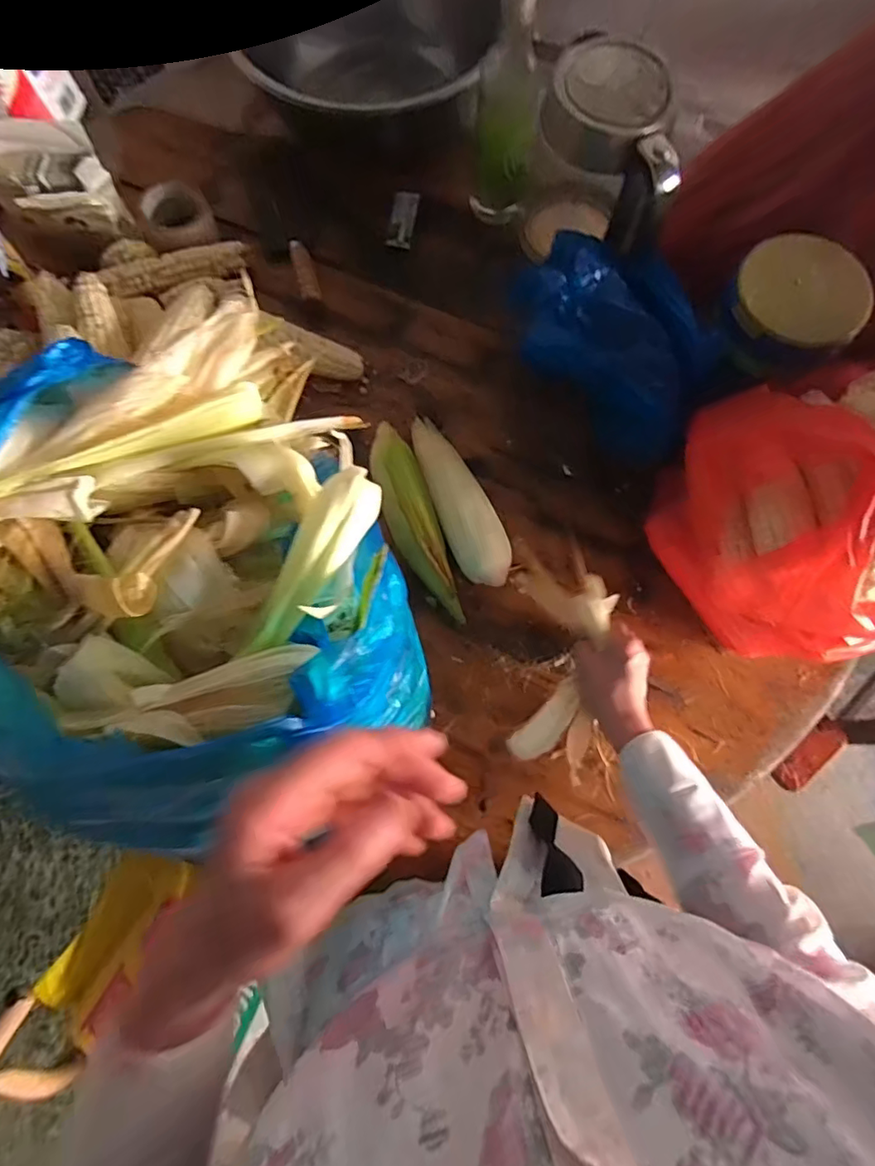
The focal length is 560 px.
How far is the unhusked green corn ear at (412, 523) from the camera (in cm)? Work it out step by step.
Opposite edges: (384, 422), (449, 615)
True size ≈ 23.5 cm
Size in pixels = sqrt((449 - 384)^2 + (615 - 422)^2) = 204 px
Depth = focal length * true size / size in pixels = 560 * 23.5 / 204 = 64.5 cm
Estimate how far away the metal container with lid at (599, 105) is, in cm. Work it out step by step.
Opposite edges: (606, 34), (606, 176)
True size ≈ 14.9 cm
Size in pixels = 176 - 34 = 142 px
Depth = focal length * true size / size in pixels = 560 * 14.9 / 142 = 58.8 cm
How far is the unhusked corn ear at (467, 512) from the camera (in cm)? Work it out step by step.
Opposite edges: (420, 418), (498, 587)
True size ≈ 21.7 cm
Size in pixels = sqrt((498 - 420)^2 + (587 - 418)^2) = 186 px
Depth = focal length * true size / size in pixels = 560 * 21.7 / 186 = 65.3 cm
